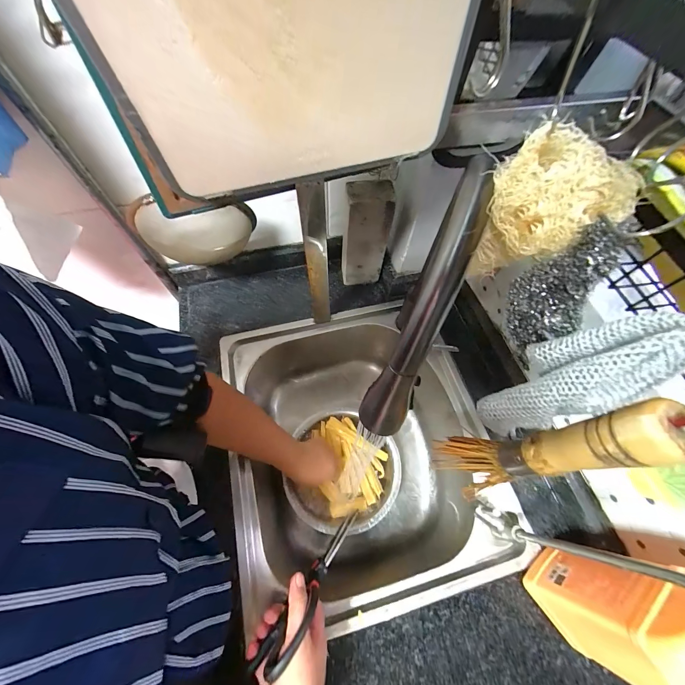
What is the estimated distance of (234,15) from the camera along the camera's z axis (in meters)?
0.161

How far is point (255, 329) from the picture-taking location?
21.68 inches

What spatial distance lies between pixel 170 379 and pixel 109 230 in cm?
33.2

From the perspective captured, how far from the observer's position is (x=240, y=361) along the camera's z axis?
1.773 ft

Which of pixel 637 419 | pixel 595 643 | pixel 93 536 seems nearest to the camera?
pixel 637 419

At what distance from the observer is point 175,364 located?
0.297 metres

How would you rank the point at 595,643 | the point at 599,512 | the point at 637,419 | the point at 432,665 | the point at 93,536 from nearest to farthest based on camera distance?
the point at 637,419 < the point at 93,536 < the point at 595,643 < the point at 432,665 < the point at 599,512

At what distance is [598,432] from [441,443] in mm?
201

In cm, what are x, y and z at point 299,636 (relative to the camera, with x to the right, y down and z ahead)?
(-4.2, 28.0, 27.5)

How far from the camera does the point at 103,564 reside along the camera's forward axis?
164 millimetres

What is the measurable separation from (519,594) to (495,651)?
7.1 centimetres

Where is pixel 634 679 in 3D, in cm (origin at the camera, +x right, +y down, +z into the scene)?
(28.2, 32.7, 28.1)

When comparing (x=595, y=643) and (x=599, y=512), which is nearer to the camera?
(x=595, y=643)

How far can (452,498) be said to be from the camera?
508 millimetres

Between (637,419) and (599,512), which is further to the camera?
(599,512)

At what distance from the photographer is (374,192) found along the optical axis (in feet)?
1.404

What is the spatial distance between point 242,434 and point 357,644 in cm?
29.5

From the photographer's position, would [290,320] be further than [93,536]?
Yes

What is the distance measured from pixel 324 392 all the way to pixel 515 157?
0.608 m

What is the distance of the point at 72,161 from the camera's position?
354 mm

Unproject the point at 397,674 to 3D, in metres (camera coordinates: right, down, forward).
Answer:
(0.065, 0.396, 0.346)

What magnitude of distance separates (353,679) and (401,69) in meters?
0.596

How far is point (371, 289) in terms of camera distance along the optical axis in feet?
1.967
